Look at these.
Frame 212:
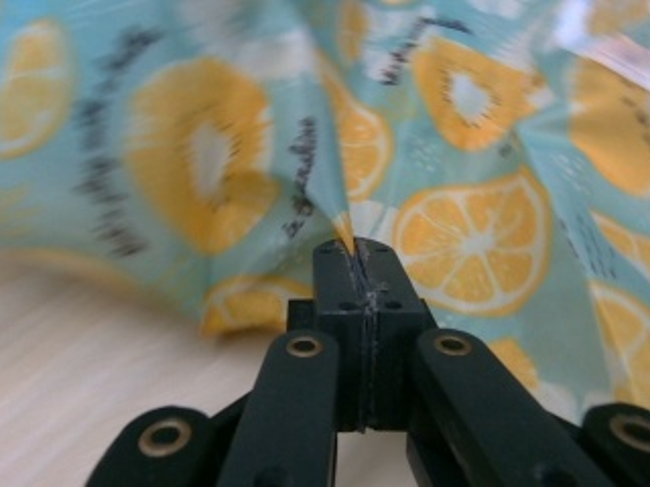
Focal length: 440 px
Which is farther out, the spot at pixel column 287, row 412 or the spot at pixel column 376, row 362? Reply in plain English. Between the spot at pixel column 287, row 412 and the spot at pixel column 376, row 362, the more distant from the lens is the spot at pixel column 376, row 362.
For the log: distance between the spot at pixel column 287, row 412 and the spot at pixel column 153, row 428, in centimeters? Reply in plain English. distance from the spot at pixel column 287, row 412 to the spot at pixel column 153, row 428 is roughly 1.9 centimeters
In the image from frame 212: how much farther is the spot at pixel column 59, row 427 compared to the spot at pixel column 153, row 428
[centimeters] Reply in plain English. The camera's distance to the spot at pixel column 59, row 427 is greater than its distance to the spot at pixel column 153, row 428 by 5.5 centimeters.
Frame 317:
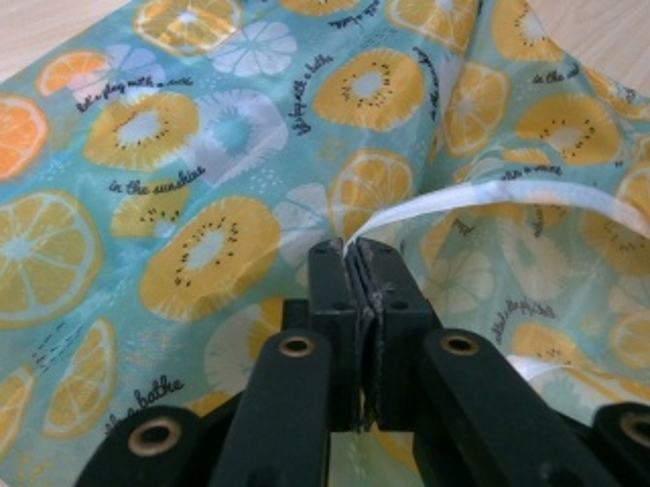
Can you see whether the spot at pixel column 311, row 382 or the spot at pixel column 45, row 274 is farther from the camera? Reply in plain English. Measured from the camera, the farther of the spot at pixel column 311, row 382 and the spot at pixel column 45, row 274 is the spot at pixel column 45, row 274.
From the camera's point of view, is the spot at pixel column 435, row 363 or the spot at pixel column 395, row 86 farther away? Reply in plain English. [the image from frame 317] Of the spot at pixel column 395, row 86 and the spot at pixel column 435, row 363, the one with the larger depth is the spot at pixel column 395, row 86.
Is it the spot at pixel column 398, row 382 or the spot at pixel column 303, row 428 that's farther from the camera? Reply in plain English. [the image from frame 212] Depth comparison of the spot at pixel column 398, row 382 and the spot at pixel column 303, row 428: the farther is the spot at pixel column 398, row 382.
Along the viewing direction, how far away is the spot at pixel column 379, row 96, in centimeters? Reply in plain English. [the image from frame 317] The spot at pixel column 379, row 96 lies at roughly 18.1 centimeters from the camera.
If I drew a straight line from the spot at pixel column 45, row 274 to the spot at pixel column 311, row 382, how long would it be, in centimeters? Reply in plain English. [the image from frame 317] The actual distance between the spot at pixel column 45, row 274 and the spot at pixel column 311, row 382 is close to 12.6 centimeters.
